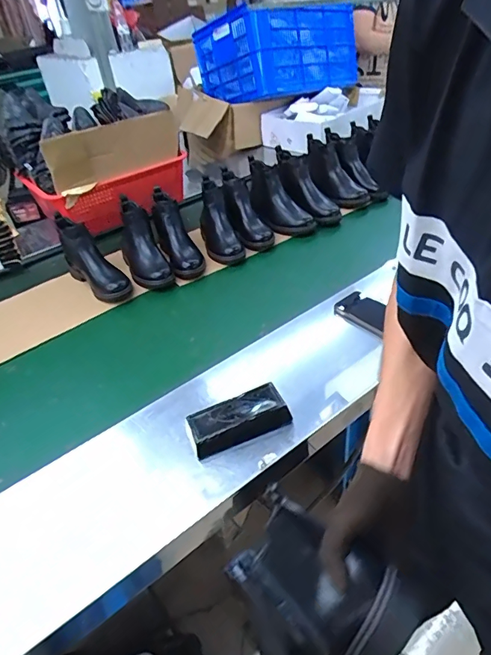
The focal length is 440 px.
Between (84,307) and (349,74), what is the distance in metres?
1.37

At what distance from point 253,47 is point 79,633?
1648 millimetres

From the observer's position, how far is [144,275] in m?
1.09

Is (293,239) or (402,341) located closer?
(402,341)

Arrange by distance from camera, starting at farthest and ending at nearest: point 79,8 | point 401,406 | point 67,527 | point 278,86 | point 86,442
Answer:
point 79,8 → point 278,86 → point 86,442 → point 67,527 → point 401,406

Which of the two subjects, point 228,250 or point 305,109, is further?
point 305,109

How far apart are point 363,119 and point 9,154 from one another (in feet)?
3.70

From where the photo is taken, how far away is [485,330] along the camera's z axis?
0.808 feet

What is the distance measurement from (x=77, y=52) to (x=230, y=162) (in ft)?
2.37

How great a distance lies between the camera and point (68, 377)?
2.767 ft

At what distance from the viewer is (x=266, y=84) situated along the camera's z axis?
154.1cm

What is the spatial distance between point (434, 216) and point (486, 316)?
0.09m

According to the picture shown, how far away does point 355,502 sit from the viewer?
42.3 cm

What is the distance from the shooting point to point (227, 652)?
42.99 inches

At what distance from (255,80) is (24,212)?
2.999ft

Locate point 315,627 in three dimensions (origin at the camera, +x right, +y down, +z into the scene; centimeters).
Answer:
(6.4, 27.4, 40.0)

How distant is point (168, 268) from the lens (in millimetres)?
1057

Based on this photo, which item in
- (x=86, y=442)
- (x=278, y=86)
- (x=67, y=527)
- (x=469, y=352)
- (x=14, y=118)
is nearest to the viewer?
(x=469, y=352)

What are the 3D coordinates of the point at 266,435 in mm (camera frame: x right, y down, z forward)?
(32, 167, 675)

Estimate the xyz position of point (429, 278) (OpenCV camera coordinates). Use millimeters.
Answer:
(138, -37, 329)

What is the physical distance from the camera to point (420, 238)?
316 millimetres

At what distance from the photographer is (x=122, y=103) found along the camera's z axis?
44.91 inches

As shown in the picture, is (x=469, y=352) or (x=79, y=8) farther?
(x=79, y=8)
